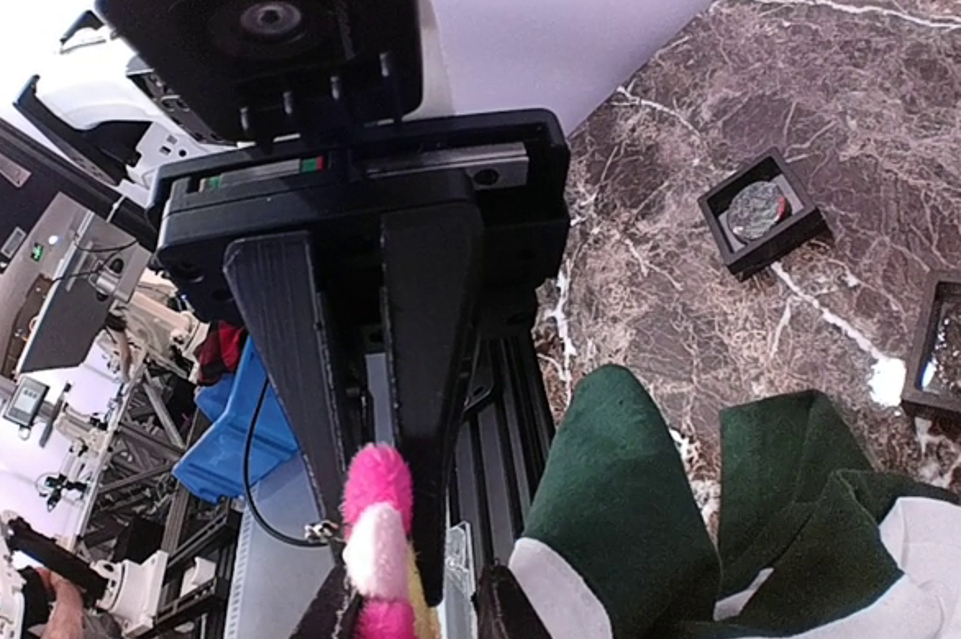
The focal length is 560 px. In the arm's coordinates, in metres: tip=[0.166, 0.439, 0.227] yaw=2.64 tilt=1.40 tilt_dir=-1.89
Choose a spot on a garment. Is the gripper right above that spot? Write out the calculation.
Garment: at (612, 585)
Where the gripper would land: (576, 630)
Gap right in the image ≈ 0.008 m
Gap up in the image ≈ 0.011 m
Image right, in the arm's axes = (cos(yaw), sin(yaw)) = (cos(2.64), sin(2.64)) = (-0.877, 0.481)
Image up, in the arm's axes = (-sin(yaw), cos(yaw)) = (-0.481, -0.877)
Move = gap right × image right + gap up × image up = 0.008 × (-0.877, 0.481) + 0.011 × (-0.481, -0.877) = (-0.012, -0.006) m
Goal = tip + move = (0.166, 0.439) + (-0.012, -0.006) = (0.154, 0.433) m
Length of the move = √((-0.012)² + (-0.006)²) = 0.013 m
Lined up (within 0.02 m)? 0.013 < 0.02, so yes
